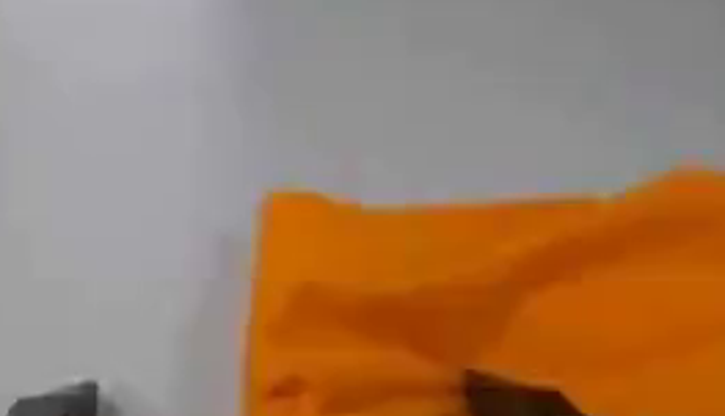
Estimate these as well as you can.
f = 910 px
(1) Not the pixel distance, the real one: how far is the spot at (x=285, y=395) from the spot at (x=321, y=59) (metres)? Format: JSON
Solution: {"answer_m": 0.225}
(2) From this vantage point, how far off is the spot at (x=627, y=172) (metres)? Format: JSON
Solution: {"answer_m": 0.340}
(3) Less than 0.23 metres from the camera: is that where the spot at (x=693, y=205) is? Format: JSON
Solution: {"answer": false}
